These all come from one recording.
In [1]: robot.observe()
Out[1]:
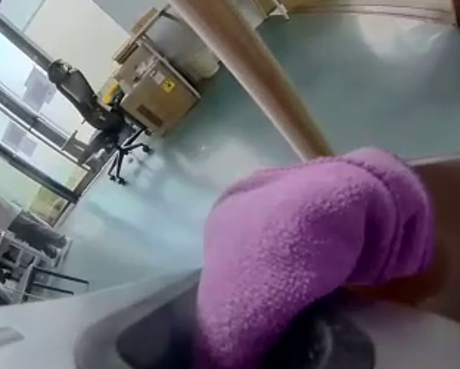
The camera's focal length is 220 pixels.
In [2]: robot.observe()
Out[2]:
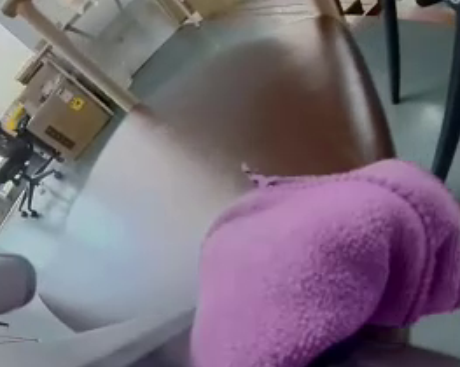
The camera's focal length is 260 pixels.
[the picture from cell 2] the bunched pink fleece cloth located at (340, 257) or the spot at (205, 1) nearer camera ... the bunched pink fleece cloth located at (340, 257)
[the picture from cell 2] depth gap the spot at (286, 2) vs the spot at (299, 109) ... 144 centimeters
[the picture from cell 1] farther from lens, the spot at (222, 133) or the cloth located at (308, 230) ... the spot at (222, 133)
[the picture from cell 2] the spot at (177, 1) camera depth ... 183 centimeters
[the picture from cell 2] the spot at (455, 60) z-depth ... 21 centimeters
